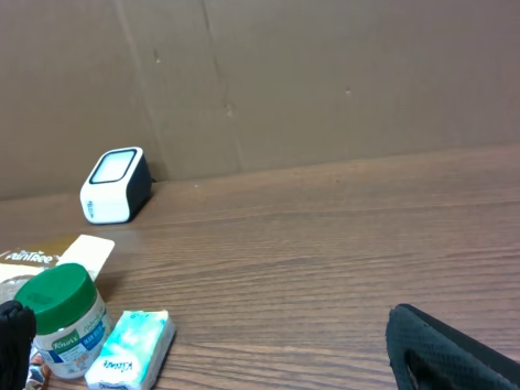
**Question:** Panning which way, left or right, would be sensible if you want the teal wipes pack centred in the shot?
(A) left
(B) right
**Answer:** (A) left

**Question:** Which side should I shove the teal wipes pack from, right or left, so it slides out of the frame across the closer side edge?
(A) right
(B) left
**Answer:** (A) right

